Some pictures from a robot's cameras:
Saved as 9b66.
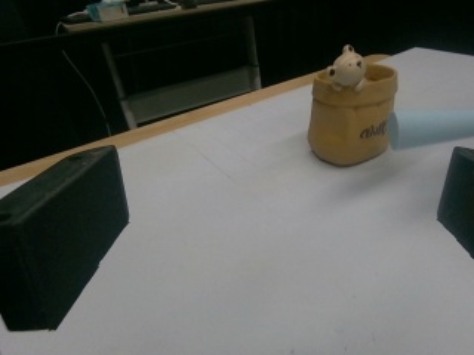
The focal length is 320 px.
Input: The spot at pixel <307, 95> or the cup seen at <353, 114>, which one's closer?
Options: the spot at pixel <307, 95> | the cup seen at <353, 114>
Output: the cup seen at <353, 114>
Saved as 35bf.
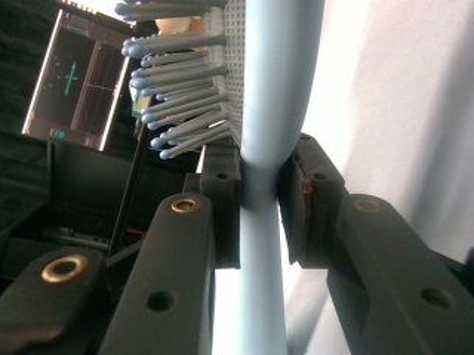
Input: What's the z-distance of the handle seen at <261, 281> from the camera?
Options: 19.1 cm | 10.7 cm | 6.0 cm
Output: 10.7 cm
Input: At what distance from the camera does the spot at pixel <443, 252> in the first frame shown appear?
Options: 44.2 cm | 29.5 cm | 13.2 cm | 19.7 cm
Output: 19.7 cm
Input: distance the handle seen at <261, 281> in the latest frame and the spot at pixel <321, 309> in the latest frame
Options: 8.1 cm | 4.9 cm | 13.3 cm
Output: 4.9 cm
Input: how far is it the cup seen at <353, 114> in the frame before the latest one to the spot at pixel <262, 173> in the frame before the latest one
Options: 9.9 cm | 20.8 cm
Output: 9.9 cm
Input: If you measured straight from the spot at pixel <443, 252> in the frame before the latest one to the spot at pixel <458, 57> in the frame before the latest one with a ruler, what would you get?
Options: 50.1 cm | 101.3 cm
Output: 50.1 cm
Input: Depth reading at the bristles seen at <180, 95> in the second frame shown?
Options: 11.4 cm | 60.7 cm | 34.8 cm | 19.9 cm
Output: 11.4 cm
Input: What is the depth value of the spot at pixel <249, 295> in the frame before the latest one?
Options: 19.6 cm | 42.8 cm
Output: 19.6 cm
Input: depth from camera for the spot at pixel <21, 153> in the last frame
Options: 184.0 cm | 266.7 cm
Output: 184.0 cm
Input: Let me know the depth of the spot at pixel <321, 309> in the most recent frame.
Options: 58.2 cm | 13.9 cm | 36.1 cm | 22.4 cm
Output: 13.9 cm
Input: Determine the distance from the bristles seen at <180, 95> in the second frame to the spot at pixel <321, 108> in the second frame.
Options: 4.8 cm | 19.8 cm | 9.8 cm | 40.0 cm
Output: 9.8 cm
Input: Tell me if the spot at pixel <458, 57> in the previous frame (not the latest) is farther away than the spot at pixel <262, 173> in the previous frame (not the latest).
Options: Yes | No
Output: Yes
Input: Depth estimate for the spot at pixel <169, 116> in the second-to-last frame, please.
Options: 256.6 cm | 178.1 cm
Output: 178.1 cm
